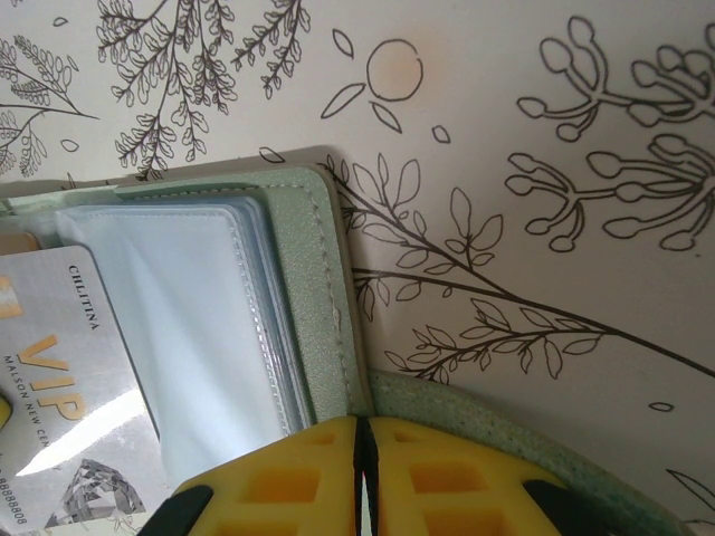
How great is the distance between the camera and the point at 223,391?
10.3 centimetres

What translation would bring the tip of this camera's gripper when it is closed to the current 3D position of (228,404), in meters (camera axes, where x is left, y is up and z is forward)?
(0.033, 0.003, 0.011)

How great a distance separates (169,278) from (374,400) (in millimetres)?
53

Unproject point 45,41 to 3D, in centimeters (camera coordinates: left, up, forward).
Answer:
(7.0, 5.0, 9.6)

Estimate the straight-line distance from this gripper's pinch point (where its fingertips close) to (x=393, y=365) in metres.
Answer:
0.019

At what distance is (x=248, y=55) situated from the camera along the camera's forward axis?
0.075m

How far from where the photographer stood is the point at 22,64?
0.103 meters

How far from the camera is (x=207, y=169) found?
0.292ft

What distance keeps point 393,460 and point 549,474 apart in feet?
0.081

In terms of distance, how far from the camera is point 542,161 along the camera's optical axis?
0.199 ft

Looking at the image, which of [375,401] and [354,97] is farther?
[375,401]

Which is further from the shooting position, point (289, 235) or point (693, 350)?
point (289, 235)

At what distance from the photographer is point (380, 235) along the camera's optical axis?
0.251 ft

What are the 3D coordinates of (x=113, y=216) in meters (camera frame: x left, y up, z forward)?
(0.057, 0.012, 0.099)

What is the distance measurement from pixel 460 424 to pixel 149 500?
0.107m

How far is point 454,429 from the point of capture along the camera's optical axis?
82mm

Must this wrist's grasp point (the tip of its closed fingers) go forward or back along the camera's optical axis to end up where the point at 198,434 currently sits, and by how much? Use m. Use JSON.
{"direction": "forward", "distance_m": 0.021}

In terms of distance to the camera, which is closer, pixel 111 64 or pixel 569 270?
pixel 569 270

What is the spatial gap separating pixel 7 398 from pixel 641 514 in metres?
0.155

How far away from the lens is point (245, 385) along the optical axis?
9.9 centimetres

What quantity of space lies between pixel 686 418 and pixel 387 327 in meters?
0.049

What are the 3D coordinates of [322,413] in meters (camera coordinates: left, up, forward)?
(0.008, -0.031, 0.094)

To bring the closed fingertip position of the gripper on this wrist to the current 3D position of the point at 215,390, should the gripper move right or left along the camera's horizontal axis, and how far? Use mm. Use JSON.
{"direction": "left", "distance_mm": 36}

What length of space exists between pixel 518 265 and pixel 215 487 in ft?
0.183

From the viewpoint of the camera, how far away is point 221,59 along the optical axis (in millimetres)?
78
